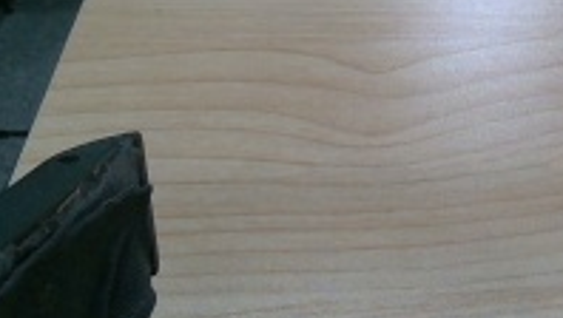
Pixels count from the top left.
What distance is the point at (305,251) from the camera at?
Approximately 17.0 cm
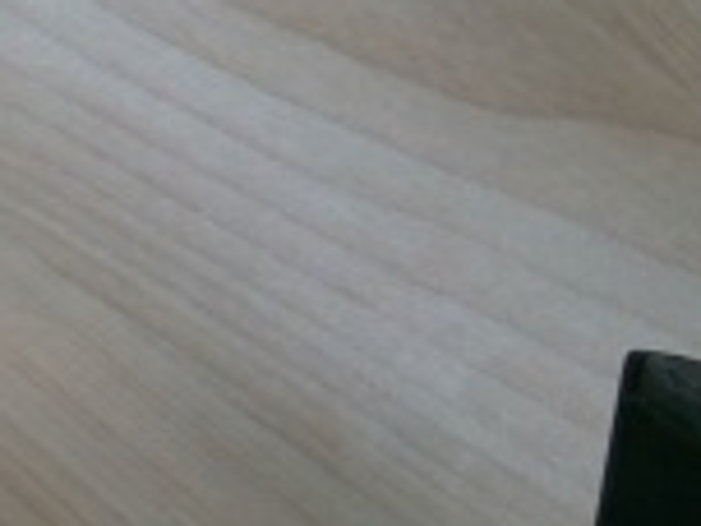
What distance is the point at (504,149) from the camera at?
Approximately 17.4 cm
